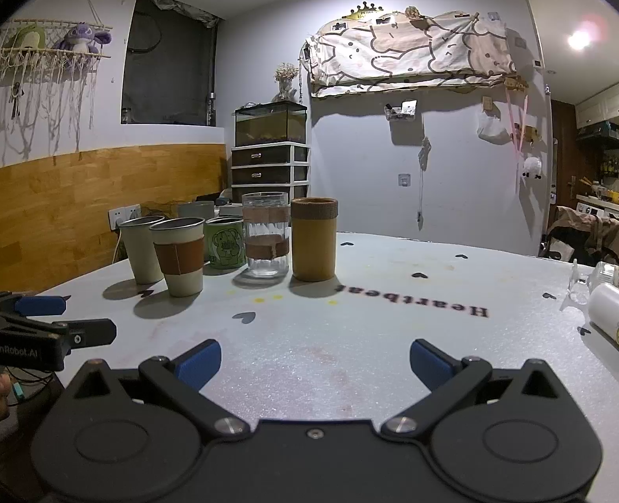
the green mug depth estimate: 492 mm
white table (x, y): (390,330)
